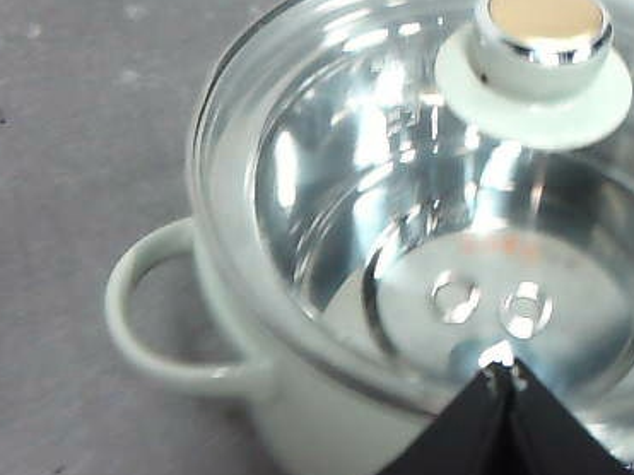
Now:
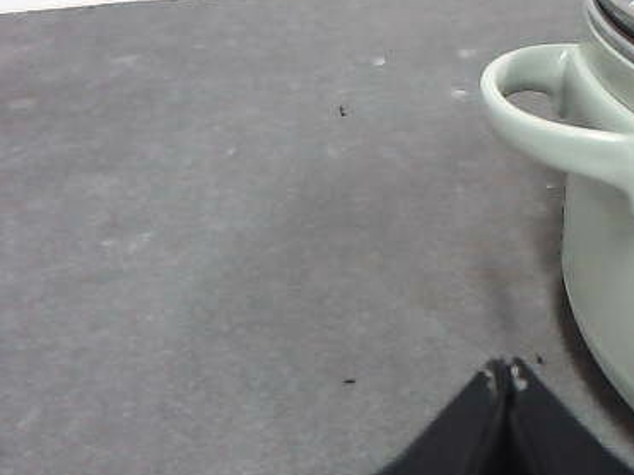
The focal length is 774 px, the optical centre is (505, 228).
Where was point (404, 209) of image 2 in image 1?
[86, 253]
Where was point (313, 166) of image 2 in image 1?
out of view
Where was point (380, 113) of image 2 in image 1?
[44, 116]
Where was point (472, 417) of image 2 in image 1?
on the gripper
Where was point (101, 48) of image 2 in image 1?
out of view
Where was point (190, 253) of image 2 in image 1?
out of view
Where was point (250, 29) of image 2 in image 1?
out of view
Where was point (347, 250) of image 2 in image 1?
[33, 316]
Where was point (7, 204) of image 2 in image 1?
out of view
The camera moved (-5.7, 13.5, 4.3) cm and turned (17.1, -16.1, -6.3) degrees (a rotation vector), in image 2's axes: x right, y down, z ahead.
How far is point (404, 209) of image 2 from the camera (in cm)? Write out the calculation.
In image 1: (86, 253)
Lens distortion: small
Corrected for the turn = (86, 253) rotated by (-17.1, 16.1, 6.3) degrees = (312, 446)
Parallax in y = 446 - 209 = 237 px
Pixels from centre = 446 - 228 = 218 px
Depth = (focal length * move down - pixels from centre * move ahead) / parallax = (774 * 13.5 - 218 * 4.3) / 237 = (10449 - 937.4) / 237 = 9511.6 / 237 = 40.1 cm
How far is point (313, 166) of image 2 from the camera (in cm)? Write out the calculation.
In image 1: out of view, so can't triangulate
Depth by eye ≈ 44.2 cm
